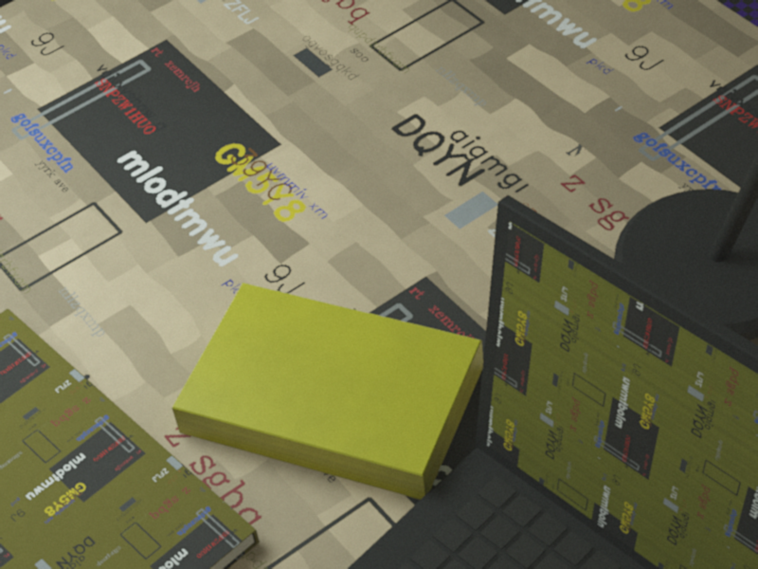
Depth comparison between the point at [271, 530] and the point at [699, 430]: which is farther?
The point at [271, 530], by depth.
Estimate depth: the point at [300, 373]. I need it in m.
The depth is 0.986 meters.
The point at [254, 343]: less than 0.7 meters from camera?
no
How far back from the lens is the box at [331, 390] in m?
About 0.976 meters from the camera.
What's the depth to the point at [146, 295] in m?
The point at [146, 295] sits about 1.076 meters away.
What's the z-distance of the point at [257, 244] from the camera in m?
The depth is 1.097 meters.
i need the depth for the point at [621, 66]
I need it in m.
The point at [621, 66] sits about 1.181 meters away.
